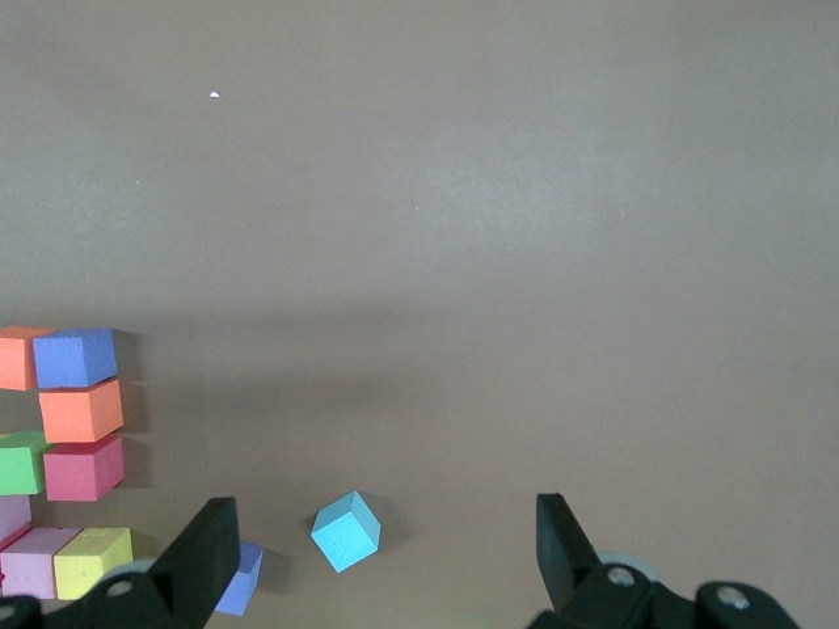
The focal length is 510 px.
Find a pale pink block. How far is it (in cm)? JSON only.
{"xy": [28, 560], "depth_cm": 62.0}
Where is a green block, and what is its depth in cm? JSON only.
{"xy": [21, 448], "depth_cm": 59.8}
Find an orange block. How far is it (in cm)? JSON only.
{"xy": [80, 416], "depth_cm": 58.9}
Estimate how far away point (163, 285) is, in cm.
63.0
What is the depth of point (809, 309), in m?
0.626
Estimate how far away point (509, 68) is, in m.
0.589
